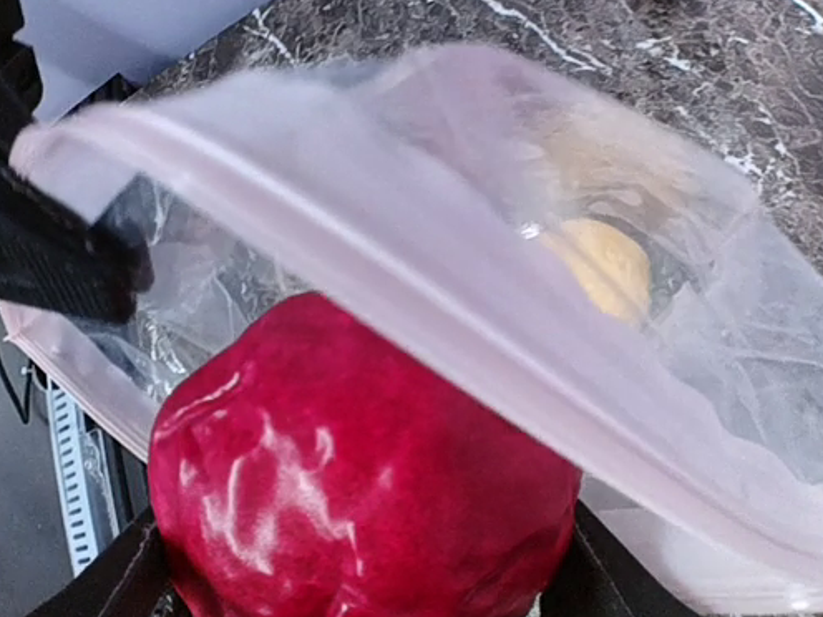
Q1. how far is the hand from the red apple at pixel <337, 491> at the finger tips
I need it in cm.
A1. About 4.1 cm straight-line.

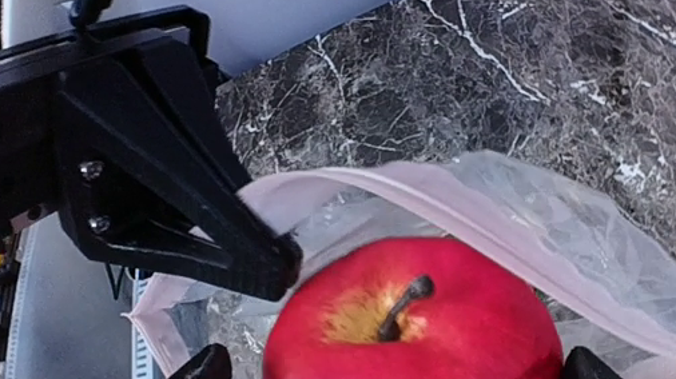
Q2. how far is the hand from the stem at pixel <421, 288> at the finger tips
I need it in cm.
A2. About 2.2 cm straight-line.

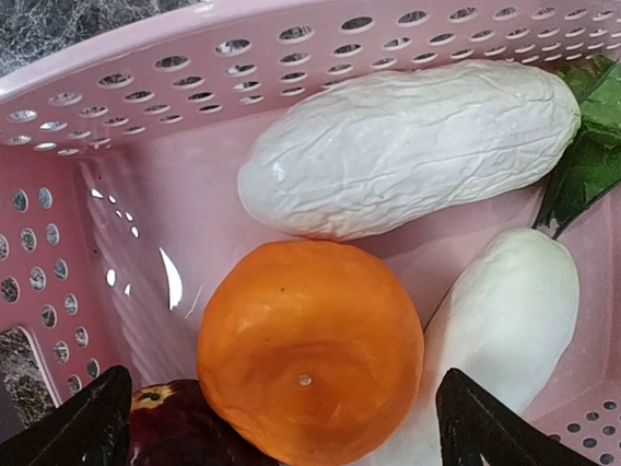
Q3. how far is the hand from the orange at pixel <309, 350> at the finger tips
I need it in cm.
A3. About 1.4 cm straight-line.

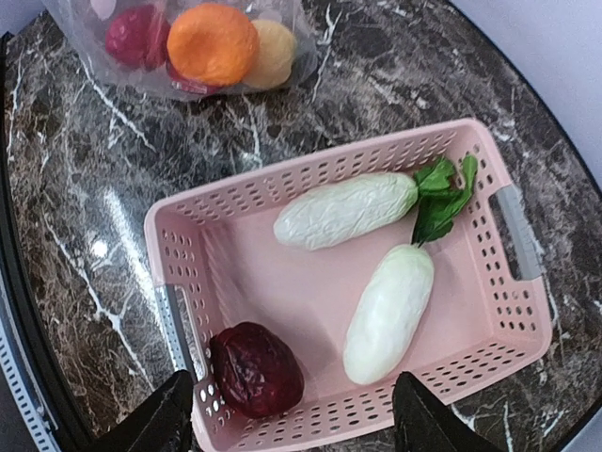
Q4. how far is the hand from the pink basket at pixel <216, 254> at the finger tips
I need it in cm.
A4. About 23.0 cm straight-line.

